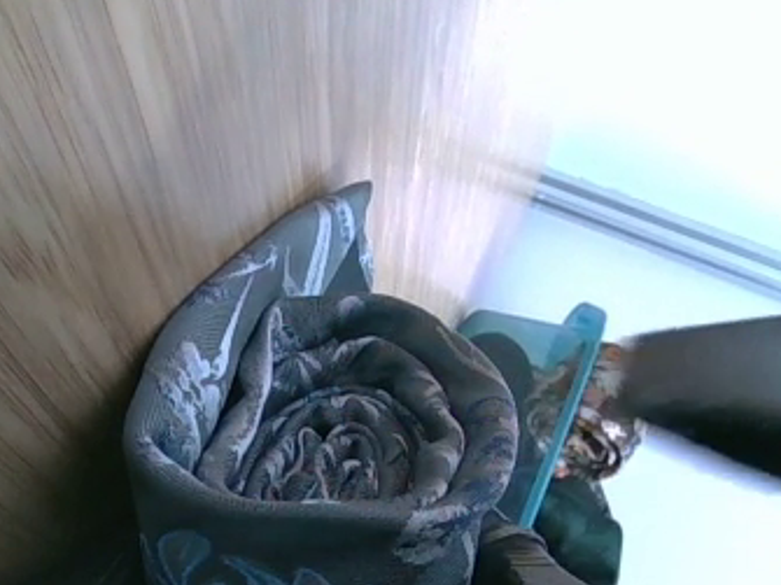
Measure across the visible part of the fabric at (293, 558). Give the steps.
True size ≈ 3.8 cm
Edge pixels: (147, 578), (477, 535)
Apparent size = √((477 − 147)² + (578 − 535)²) = 333 px
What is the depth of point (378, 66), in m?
0.172
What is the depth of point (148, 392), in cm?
11.3
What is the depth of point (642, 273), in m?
0.824
